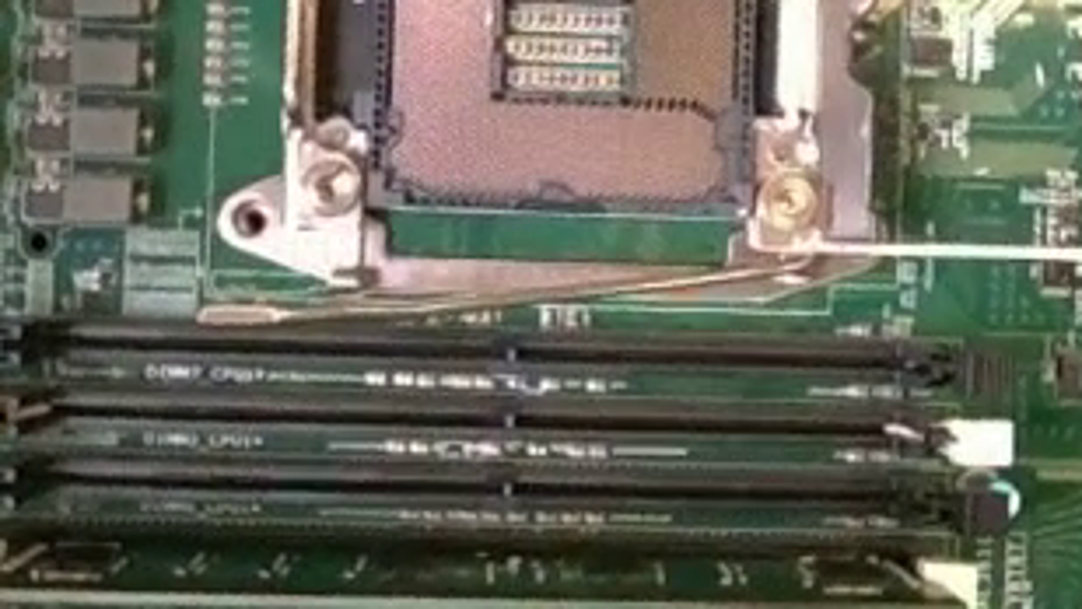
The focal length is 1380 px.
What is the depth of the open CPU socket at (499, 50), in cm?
21.1
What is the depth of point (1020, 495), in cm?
21.7
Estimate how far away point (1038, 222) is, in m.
0.22
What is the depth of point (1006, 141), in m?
0.22
